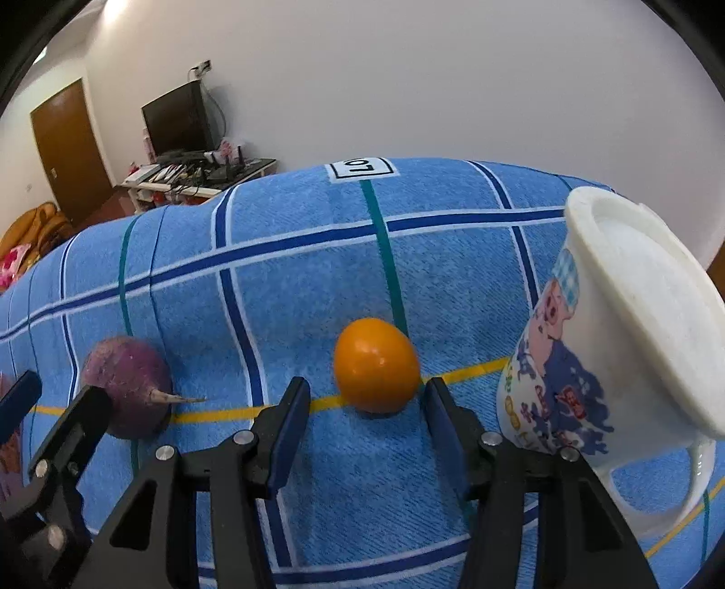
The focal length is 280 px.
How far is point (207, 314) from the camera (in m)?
0.124
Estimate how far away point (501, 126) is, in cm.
68.0
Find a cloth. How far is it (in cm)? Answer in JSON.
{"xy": [245, 287], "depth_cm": 12.4}
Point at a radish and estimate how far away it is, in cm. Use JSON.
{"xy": [142, 379], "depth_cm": 9.3}
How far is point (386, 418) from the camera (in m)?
0.119
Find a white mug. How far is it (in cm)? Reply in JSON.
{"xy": [597, 377], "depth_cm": 4.9}
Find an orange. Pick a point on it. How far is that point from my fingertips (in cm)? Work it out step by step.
Where the fingertips would meet: at (368, 389), depth ≈ 12.9 cm
Orange: at (376, 367), depth ≈ 10.4 cm
Ahead = object depth - fingertip depth = 10.4 - 12.9 = -2.5 cm
Right of the fingertips ≈ 0.3 cm
Down from the fingertips ≈ -1.6 cm
Distance = √(ahead² + right² + down²) = √((-2.5)² + 0.3² + (-1.6)²) = 3.0 cm
